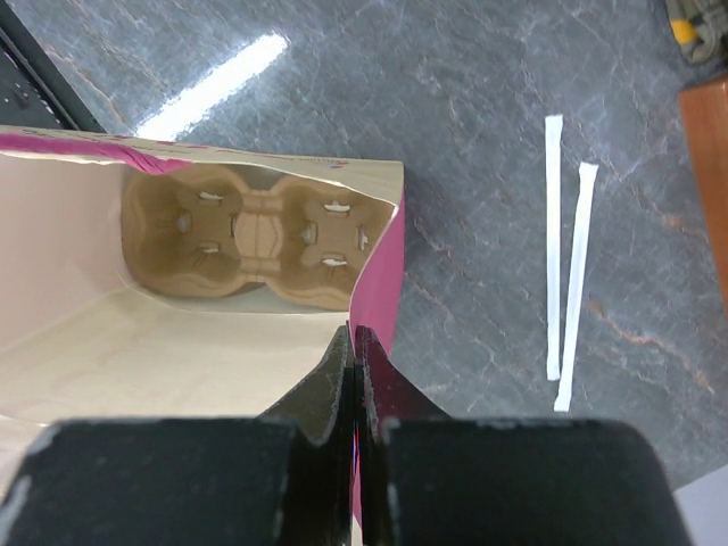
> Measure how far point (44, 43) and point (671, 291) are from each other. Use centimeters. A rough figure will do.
58 cm
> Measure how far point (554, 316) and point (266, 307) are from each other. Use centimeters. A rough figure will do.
26 cm
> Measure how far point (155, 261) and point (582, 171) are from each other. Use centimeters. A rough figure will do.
36 cm
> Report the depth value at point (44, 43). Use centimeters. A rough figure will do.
35 cm
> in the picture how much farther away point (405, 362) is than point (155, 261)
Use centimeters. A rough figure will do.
9 cm
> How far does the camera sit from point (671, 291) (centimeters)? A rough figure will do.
41 cm
